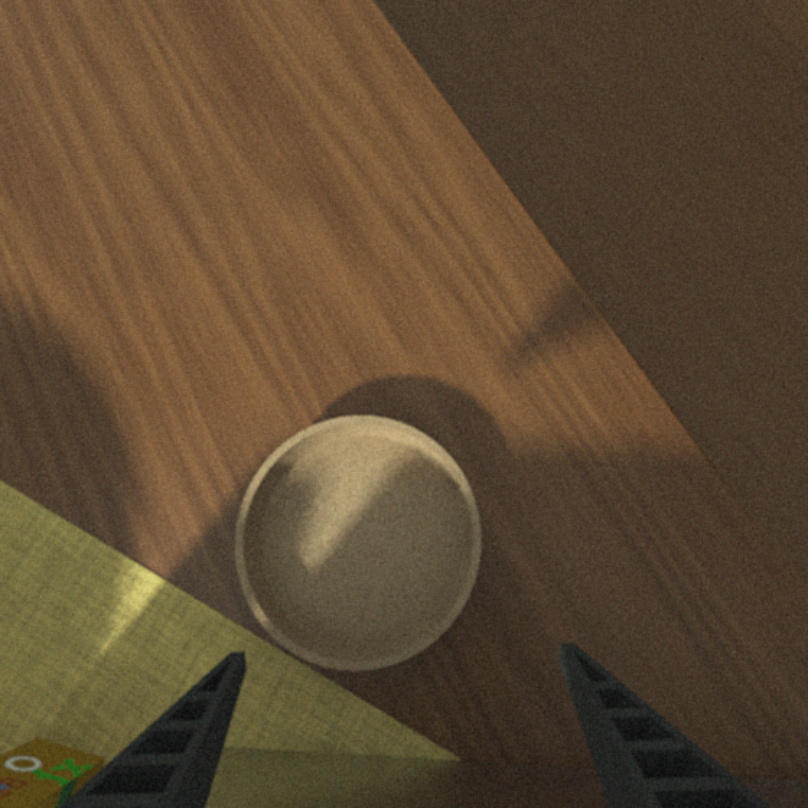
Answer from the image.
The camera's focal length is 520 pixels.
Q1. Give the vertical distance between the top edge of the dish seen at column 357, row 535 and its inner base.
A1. 1.2cm.

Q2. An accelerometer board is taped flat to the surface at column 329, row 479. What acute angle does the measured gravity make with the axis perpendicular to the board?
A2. 0°.

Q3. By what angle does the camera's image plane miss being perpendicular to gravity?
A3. 15°.

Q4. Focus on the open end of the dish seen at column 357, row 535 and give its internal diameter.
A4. 7.8cm.

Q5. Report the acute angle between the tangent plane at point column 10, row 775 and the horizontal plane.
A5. 90°.

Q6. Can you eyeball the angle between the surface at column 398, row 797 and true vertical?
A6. 0°.

